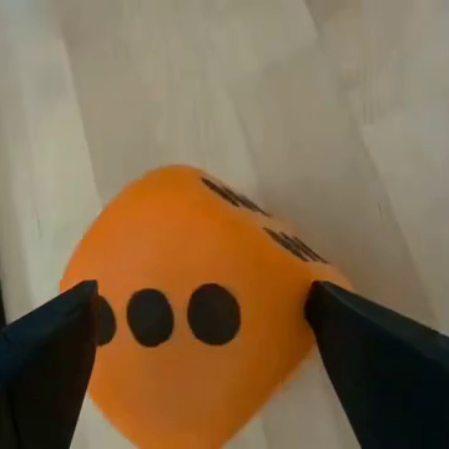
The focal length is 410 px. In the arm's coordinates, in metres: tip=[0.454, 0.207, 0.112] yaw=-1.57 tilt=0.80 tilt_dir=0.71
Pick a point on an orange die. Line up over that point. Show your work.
Orange die: pixel (192, 326)
Where the gripper would land: (209, 299)
Error right in the image ≈ -0.006 m
Error up in the image ≈ -0.007 m
Image right, in the arm's axes = (cos(yaw), sin(yaw)) = (cos(-1.57), sin(-1.57)) = (0.001, -1.000)
Image up, in the arm's axes = (-sin(yaw), cos(yaw)) = (1.000, 0.001)
Move = error right × image right + error up × image up = -0.006 × (0.001, -1.000) + (-0.007) × (1.000, 0.001) = (-0.007, 0.006) m
Goal = tip + move = (0.454, 0.207) + (-0.007, 0.006) = (0.447, 0.213) m
Length of the move = √((-0.007)² + 0.006²) = 0.009 m
Already lined up (within 0.02 m)? 0.009 < 0.02, so yes
